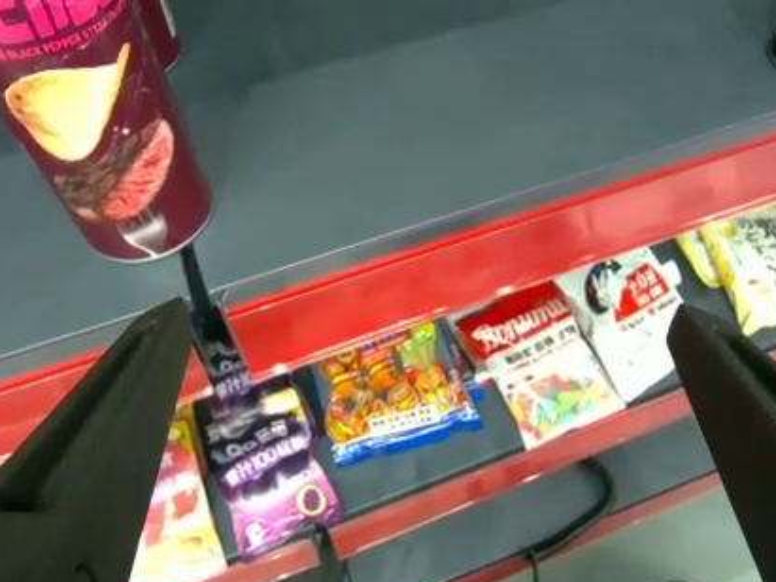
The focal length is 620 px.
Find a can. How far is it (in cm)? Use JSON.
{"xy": [59, 57], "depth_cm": 20.6}
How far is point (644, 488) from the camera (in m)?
1.038
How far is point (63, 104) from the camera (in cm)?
21.9
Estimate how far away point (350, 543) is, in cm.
64.1
